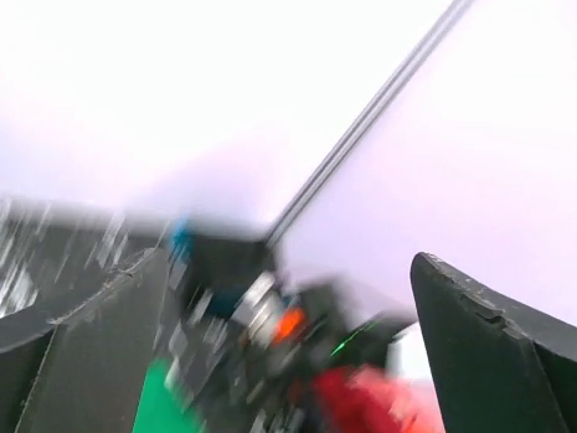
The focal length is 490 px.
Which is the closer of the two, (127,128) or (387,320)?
(387,320)

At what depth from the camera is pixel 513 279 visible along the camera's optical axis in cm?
88.1

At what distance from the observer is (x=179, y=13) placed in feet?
2.31

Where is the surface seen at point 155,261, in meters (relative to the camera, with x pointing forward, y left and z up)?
(0.146, 0.040, -0.013)

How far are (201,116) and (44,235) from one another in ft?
1.09

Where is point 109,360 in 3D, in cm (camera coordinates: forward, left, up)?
(11.4, 4.2, -3.4)

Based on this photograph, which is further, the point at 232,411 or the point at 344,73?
the point at 344,73

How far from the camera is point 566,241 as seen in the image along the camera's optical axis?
0.83 m

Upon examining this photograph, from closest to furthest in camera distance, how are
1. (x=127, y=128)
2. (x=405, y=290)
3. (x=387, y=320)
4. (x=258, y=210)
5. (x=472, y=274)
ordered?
1. (x=387, y=320)
2. (x=127, y=128)
3. (x=472, y=274)
4. (x=405, y=290)
5. (x=258, y=210)

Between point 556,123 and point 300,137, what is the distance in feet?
1.62

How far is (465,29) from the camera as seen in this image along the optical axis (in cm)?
99.5

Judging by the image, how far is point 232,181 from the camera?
3.410ft

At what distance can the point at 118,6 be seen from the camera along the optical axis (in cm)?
65.4

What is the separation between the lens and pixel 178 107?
0.83 metres

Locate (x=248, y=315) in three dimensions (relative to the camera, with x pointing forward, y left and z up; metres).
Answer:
(0.705, 0.057, -0.143)

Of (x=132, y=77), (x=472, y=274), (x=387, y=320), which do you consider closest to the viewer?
(x=387, y=320)

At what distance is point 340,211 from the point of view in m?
1.13

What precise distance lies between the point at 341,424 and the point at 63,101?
662 mm

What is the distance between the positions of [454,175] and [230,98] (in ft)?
1.55

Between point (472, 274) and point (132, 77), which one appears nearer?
point (132, 77)

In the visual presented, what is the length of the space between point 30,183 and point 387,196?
0.69 metres

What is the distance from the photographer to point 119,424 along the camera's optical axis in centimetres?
12.2

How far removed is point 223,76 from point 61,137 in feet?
0.92
